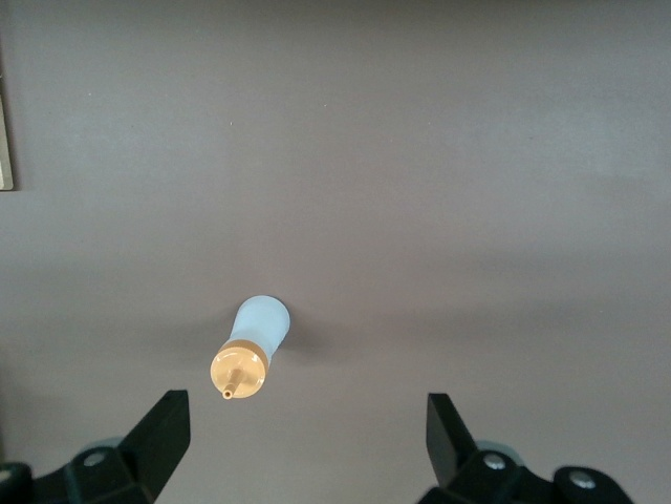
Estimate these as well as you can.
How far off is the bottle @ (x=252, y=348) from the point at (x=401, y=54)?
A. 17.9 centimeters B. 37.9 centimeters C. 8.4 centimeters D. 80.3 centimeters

B.

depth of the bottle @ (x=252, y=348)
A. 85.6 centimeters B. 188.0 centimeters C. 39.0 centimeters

C.

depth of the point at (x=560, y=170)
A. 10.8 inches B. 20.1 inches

B.

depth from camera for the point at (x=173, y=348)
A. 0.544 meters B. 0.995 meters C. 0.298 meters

A.

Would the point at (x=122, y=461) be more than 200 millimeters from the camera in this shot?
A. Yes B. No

B.

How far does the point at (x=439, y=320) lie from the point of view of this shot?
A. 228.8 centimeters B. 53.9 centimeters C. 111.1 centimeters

B.

